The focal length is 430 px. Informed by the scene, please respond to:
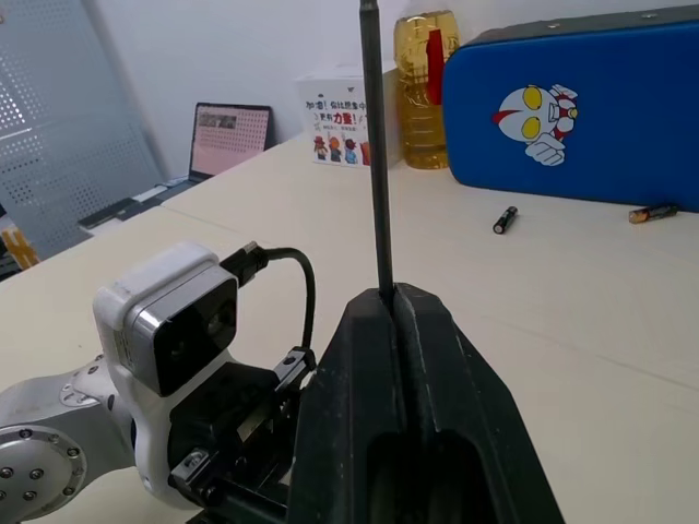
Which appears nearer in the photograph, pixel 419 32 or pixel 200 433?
pixel 200 433

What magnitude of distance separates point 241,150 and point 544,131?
757 millimetres

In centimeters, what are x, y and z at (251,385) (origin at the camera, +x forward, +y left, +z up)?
(18.9, 4.1, -5.6)

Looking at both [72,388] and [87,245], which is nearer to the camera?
[72,388]

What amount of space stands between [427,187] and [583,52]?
243 mm

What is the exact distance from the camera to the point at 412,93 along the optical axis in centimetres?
62.8

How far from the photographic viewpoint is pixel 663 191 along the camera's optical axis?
0.46 metres

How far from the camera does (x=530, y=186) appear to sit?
0.54 meters

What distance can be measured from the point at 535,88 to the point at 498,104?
0.146 ft

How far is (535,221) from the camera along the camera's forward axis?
0.50 metres

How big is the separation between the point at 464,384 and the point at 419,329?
0.01m

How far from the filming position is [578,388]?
1.017 ft

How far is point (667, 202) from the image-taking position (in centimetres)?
46.2

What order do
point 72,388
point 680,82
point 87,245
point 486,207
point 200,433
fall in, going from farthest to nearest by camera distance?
point 87,245
point 486,207
point 680,82
point 72,388
point 200,433

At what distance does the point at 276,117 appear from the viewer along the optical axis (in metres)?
1.01

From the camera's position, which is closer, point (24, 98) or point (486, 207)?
point (486, 207)

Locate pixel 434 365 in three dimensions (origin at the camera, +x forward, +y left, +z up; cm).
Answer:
(6.7, -1.4, -1.6)

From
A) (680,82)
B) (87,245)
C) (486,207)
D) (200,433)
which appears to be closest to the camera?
(200,433)

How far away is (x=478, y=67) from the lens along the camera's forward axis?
0.51 m

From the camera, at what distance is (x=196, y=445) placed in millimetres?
174

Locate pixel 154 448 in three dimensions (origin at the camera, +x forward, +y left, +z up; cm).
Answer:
(17.8, 8.0, -7.9)

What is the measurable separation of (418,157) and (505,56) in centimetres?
20.3

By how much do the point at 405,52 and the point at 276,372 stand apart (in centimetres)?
55.1
